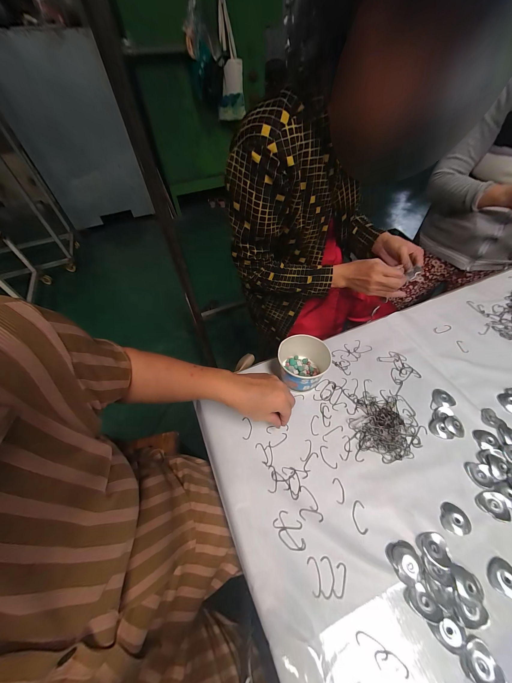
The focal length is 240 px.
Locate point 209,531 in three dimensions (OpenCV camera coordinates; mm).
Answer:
(-78, 320, 401)

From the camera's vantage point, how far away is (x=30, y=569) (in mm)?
168

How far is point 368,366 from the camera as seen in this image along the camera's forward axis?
19.38 inches

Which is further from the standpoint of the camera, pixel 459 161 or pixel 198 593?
pixel 459 161

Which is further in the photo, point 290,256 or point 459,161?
point 459,161

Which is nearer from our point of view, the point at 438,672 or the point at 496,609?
the point at 438,672

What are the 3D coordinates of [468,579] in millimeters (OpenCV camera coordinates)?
(259, 291, 291)

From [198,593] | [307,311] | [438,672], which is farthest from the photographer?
[307,311]

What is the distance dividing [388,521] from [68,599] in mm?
368

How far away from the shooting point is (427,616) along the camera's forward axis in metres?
0.275

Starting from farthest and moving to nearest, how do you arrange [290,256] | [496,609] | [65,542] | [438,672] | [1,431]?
[290,256] > [496,609] > [438,672] > [65,542] > [1,431]

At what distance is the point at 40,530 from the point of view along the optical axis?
178 millimetres

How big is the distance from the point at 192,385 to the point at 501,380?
580 mm

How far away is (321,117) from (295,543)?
655 mm

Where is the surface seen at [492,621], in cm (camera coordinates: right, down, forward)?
(27.2, 32.2, 27.4)

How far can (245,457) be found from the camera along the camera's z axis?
39.4 centimetres

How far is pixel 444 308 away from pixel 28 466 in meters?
0.768

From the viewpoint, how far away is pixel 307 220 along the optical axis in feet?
1.649

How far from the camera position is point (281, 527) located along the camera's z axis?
335 mm

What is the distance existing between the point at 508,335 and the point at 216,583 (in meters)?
0.763

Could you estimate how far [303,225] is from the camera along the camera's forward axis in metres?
0.511

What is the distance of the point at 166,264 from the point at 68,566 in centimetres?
228.5

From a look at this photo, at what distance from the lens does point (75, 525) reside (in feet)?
0.649
